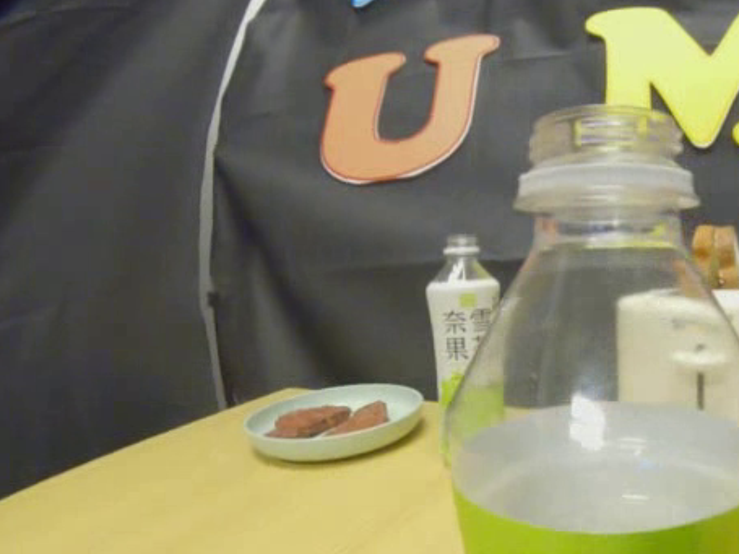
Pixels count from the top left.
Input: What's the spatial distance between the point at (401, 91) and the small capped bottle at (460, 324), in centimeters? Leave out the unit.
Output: 55.7
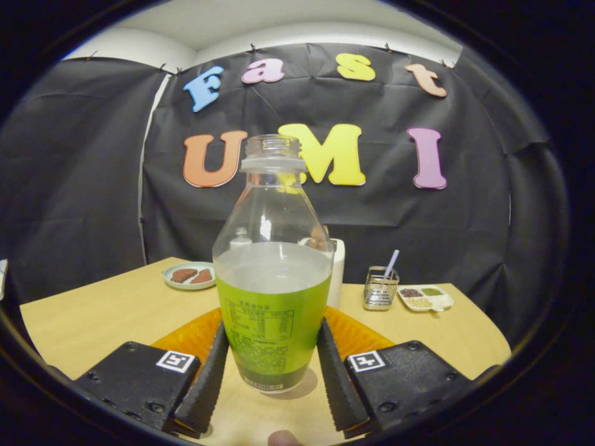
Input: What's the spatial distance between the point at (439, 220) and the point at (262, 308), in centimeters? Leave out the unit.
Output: 72.9
